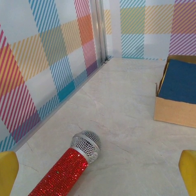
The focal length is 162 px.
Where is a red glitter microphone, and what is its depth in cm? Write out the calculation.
Location: (68, 169)
Edges: (57, 161), (78, 178)
Span in pixels = sqrt((78 - 57)^2 + (178 - 161)^2) = 27 px
Physical span ≈ 3.8 cm
Distance = focal length * physical span / span in pixels = 162 * 3.8 / 27 = 22.8 cm
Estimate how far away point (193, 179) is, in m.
0.081
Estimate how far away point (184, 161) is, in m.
0.089
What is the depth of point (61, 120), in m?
0.359
